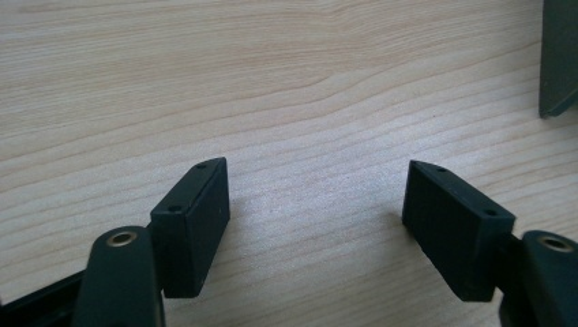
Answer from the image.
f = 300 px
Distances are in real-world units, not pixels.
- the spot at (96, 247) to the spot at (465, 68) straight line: 16.8 centimeters
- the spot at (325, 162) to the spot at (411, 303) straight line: 5.8 centimeters
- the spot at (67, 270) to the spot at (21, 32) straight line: 13.8 centimeters
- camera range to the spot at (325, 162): 12.1 centimeters
